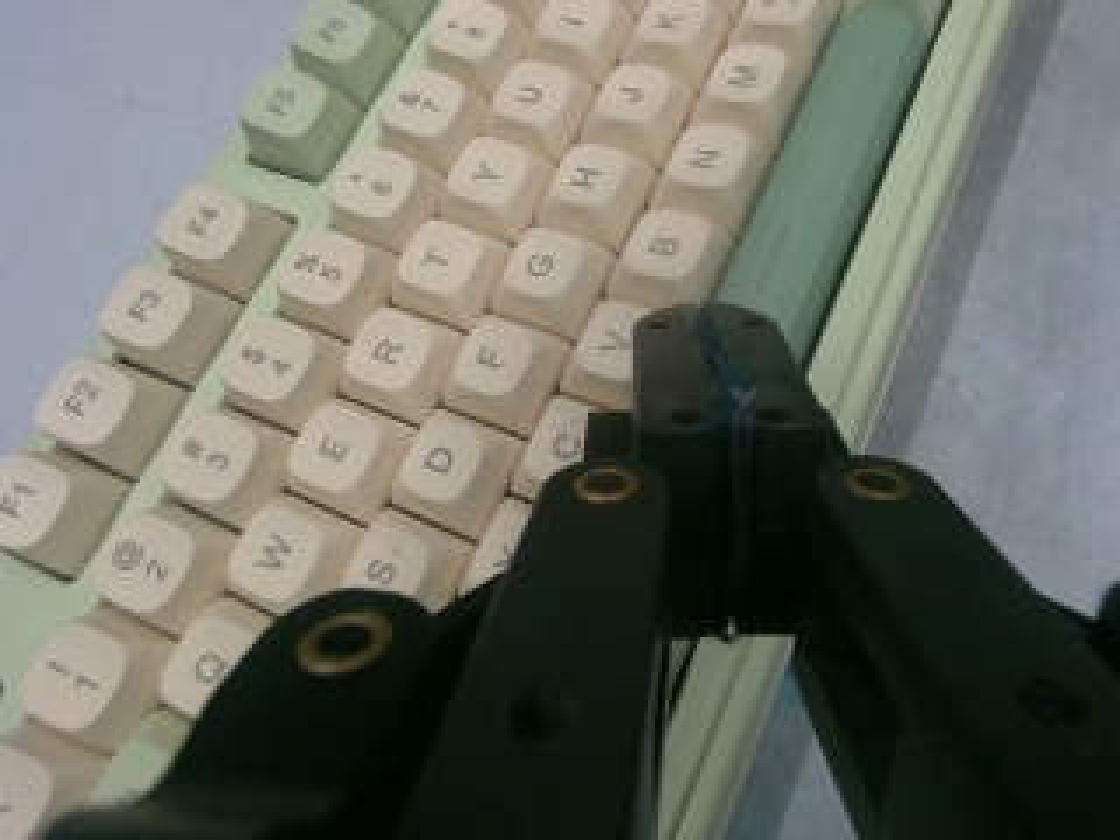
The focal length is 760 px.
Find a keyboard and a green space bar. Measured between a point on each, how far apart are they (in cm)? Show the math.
Keyboard: at (505, 173), depth ≈ 13.9 cm
Green space bar: at (785, 271), depth ≈ 12.2 cm
Difference across the image ≈ 5.3 cm
Depth difference = 13.9 - 12.2 = 1.7 cm
Total distance = √(difference across the image² + depth difference²) = √(5.3² + 1.7²) = 5.6 cm
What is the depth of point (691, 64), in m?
0.14
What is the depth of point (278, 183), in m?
0.15
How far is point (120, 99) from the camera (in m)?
0.22
